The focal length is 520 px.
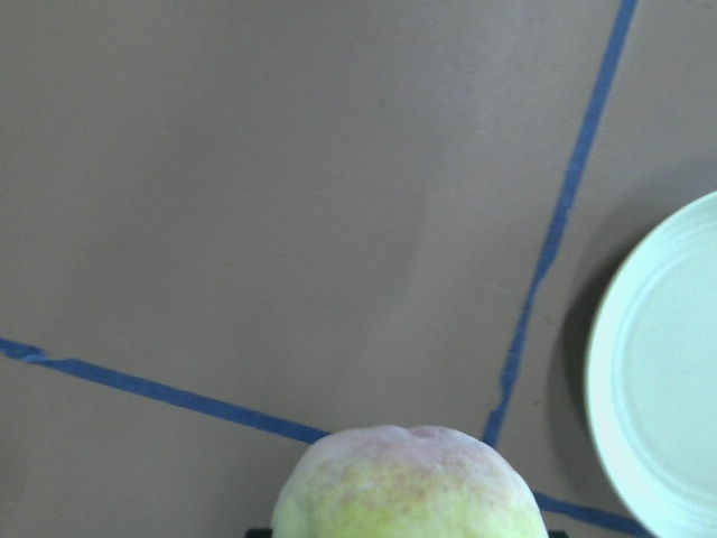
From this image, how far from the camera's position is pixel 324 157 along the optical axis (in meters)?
0.32

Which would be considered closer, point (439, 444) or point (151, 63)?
point (439, 444)

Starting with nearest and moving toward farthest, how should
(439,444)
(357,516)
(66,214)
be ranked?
(357,516)
(439,444)
(66,214)

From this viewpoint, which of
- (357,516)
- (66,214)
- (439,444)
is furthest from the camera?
(66,214)

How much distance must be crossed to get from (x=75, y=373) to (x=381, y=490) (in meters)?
0.24

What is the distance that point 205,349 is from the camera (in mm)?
313

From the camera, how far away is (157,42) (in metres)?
0.31

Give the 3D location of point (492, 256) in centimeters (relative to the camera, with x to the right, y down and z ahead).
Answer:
(8.2, -0.7, 32.0)

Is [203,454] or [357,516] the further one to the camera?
[203,454]

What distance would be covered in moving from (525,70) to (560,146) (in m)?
0.05

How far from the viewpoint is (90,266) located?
31.0 centimetres

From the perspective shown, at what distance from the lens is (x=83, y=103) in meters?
0.31

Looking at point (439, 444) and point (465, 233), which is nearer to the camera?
point (439, 444)

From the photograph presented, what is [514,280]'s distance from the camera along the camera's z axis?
0.32m

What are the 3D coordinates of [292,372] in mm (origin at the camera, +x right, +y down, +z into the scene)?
(-41, 64, 315)

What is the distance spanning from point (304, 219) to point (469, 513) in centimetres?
20.9

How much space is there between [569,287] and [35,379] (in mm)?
329

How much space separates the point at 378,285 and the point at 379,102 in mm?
112

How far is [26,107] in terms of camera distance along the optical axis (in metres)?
0.31

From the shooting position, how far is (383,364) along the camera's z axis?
31.8 centimetres

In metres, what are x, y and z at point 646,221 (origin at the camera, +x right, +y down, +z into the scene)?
(0.180, -0.029, 0.324)

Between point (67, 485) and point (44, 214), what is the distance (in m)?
0.16

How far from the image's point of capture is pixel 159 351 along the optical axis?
0.31m
